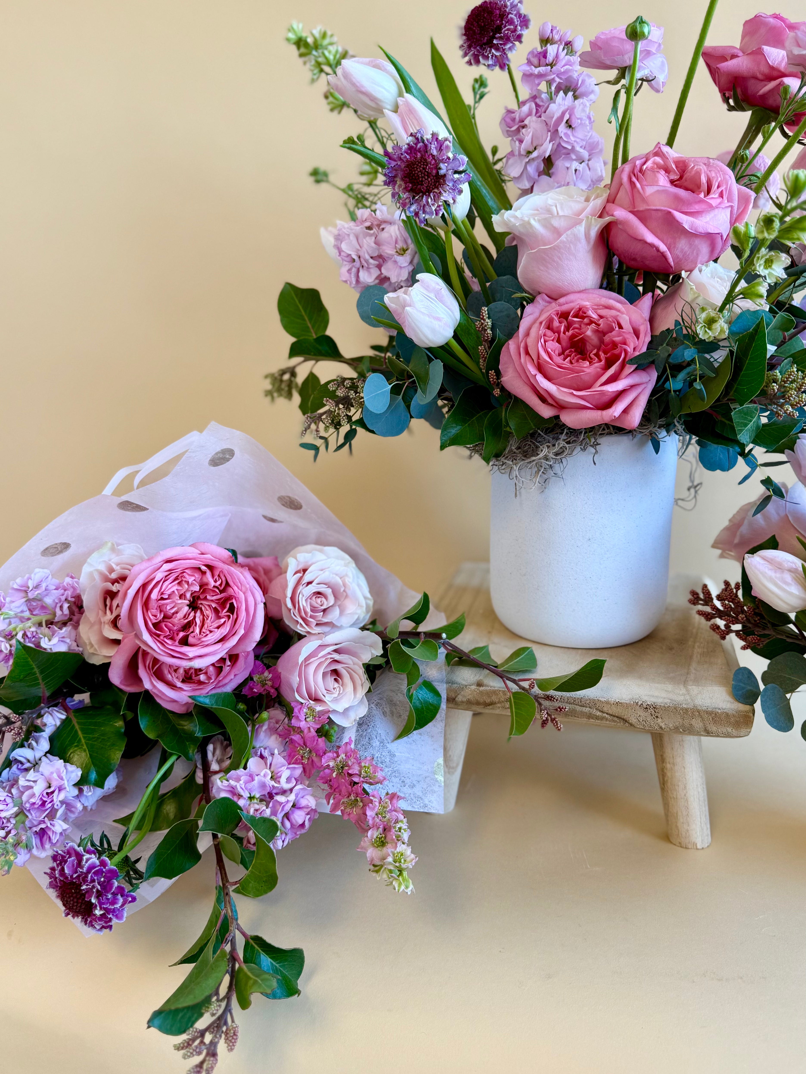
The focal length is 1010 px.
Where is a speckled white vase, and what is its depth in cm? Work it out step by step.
Pixel: (587, 546)
Edge pixels: (524, 636), (673, 436)
Size in pixels = sqrt((673 - 524)^2 + (636 - 436)^2) = 249 px
Actual size ≈ 17.5 cm
Depth = focal length * actual size / size in pixels = 1010 * 17.5 / 249 = 71.0 cm
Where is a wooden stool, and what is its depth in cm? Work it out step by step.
Pixel: (623, 696)
Edge pixels: (436, 606), (748, 732)
Size in pixels = sqrt((748 - 436)^2 + (732 - 606)^2) = 336 px
Actual size ≈ 23.2 cm
Depth = focal length * actual size / size in pixels = 1010 * 23.2 / 336 = 69.7 cm
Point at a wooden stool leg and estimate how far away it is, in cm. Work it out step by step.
Pixel: (682, 790)
Edge pixels: (674, 735), (693, 848)
Size in pixels = sqrt((693 - 674)^2 + (848 - 735)^2) = 115 px
Actual size ≈ 8.0 cm
Depth = focal length * actual size / size in pixels = 1010 * 8.0 / 115 = 70.3 cm
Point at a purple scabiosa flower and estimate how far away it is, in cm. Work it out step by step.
Pixel: (424, 175)
Edge pixels: (420, 128), (429, 219)
Size in pixels = sqrt((429 - 420)^2 + (219 - 128)^2) = 91 px
Actual size ≈ 5.2 cm
Depth = focal length * actual size / size in pixels = 1010 * 5.2 / 91 = 57.7 cm
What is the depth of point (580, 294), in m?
0.617
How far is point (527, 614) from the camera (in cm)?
73.6
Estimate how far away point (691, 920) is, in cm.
63.3
